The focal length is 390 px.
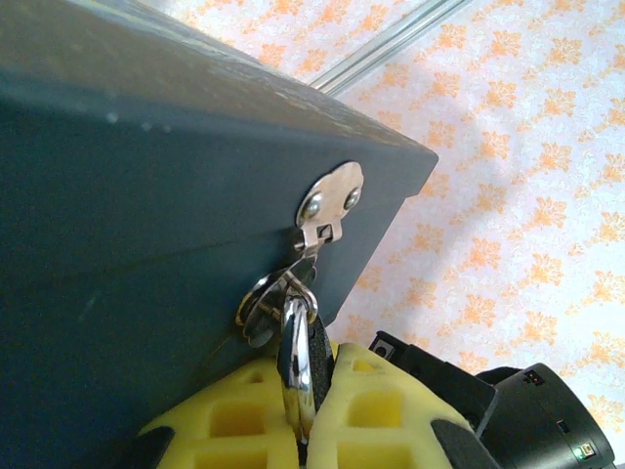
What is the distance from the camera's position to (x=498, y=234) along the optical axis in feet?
2.076

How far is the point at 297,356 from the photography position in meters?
0.068

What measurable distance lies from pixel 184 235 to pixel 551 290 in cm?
68.8

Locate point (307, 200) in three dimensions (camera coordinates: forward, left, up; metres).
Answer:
(0.070, 0.000, 0.006)

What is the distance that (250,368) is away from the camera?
84 millimetres

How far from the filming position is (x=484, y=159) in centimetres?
65.6

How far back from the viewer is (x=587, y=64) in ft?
2.095

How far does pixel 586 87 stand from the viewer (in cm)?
63.4

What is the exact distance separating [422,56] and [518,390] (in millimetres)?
653

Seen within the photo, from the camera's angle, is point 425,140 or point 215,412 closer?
point 215,412

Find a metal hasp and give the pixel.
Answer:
[327, 200]

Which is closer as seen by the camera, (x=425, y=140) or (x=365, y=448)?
(x=365, y=448)

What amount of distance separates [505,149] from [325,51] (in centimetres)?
35.1

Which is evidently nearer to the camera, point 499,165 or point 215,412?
point 215,412

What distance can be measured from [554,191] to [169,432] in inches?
28.02

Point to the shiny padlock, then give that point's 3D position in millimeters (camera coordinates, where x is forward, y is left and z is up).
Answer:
(296, 342), at (69, 2, -19)

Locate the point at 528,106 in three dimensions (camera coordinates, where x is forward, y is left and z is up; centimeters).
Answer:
(65.1, -37.8, 22.0)

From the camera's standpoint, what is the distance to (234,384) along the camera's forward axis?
0.077m

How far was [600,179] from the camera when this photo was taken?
0.609 meters
